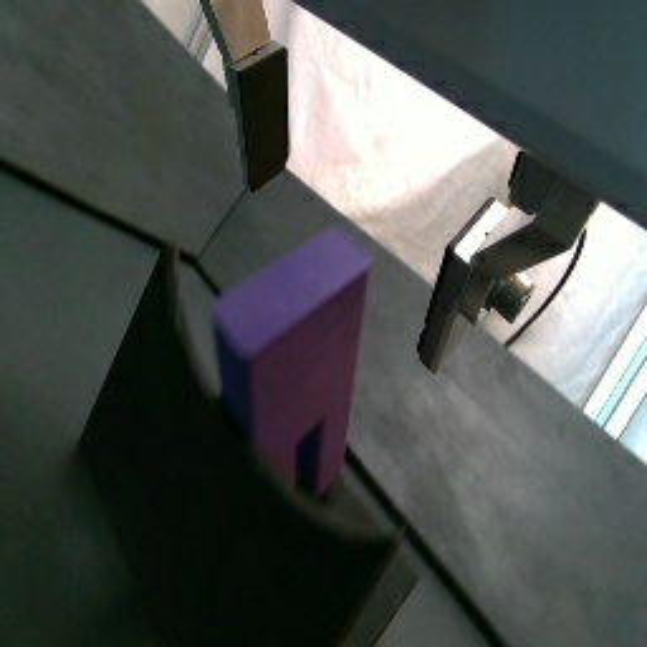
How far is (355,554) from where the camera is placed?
0.101 m

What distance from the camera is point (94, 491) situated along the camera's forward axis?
0.153m

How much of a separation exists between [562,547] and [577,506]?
3.5 cm

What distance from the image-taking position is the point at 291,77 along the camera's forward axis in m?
0.736

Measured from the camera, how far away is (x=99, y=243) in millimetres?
344

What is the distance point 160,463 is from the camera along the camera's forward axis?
0.461 ft

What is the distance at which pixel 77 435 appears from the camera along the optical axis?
167 millimetres

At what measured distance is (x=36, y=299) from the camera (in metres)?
0.221

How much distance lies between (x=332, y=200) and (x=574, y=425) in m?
0.420

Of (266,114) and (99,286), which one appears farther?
(99,286)

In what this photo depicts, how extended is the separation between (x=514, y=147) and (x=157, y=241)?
1.511ft

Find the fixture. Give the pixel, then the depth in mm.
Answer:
(294, 355), 124 mm

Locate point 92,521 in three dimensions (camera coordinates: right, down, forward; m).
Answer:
(-0.081, 0.053, 0.143)

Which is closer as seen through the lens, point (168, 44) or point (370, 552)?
point (370, 552)

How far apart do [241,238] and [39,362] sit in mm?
343

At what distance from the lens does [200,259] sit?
0.488m

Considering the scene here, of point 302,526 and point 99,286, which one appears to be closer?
point 302,526

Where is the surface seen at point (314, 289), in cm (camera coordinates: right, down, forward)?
(0.0, -0.9, 12.3)
